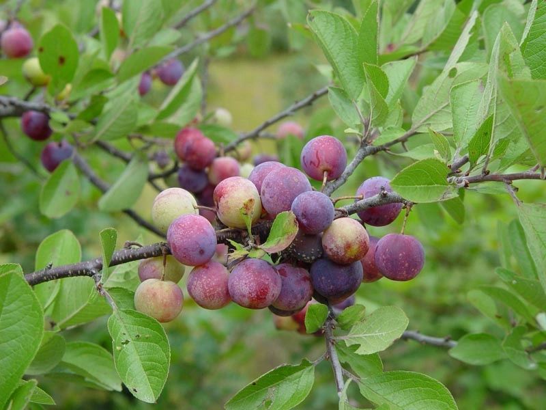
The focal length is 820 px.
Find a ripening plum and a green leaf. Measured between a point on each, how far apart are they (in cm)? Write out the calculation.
Ripening plum: pixel (192, 240), depth ≈ 35.8 cm
Green leaf: pixel (140, 352), depth ≈ 35.7 cm
Difference in the image plane ≈ 5.4 cm
Depth difference = 35.8 − 35.7 = 0.1 cm
Total distance = √(difference in the image plane² + depth difference²) = √(5.4² + 0.1²) = 5.4 cm
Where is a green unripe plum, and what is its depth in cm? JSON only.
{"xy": [159, 299], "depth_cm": 37.3}
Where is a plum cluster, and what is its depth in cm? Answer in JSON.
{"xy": [260, 201], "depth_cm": 37.6}
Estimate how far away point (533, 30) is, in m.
0.36
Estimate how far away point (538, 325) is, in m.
0.49
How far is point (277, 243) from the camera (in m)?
0.35
